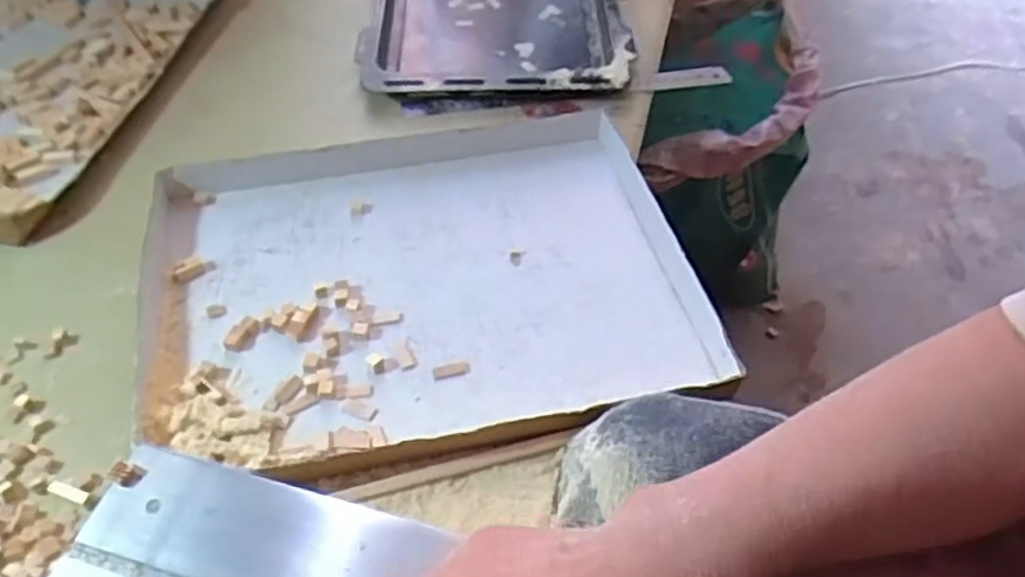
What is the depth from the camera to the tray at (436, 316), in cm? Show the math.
Opposite edges: (132, 427), (732, 346)
Real size across the view ≈ 46.8 cm
Size in the image = √((732 − 132)² + (427 − 346)²) = 605 px
Focal length ≈ 740 px
Depth = focal length × real size / size in the image = 740 × 46.8 / 605 = 57.2 cm
